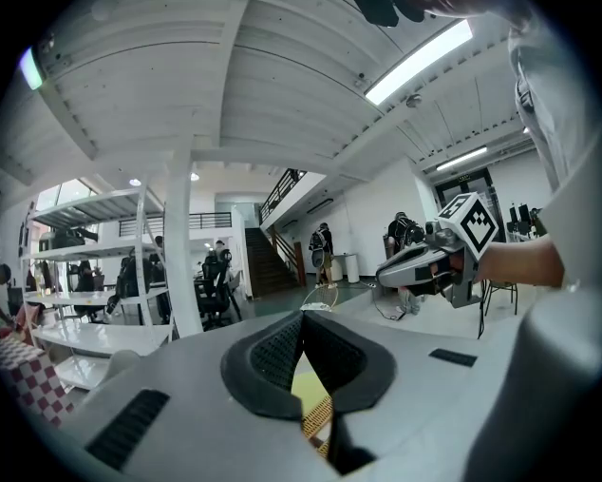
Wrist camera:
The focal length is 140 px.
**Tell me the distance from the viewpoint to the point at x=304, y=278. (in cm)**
376.5

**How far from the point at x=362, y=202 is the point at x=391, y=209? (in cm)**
77.9

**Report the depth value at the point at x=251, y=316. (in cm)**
209.0

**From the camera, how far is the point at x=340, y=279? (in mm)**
3744

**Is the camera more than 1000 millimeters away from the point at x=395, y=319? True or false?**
True

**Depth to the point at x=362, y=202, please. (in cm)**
327.7

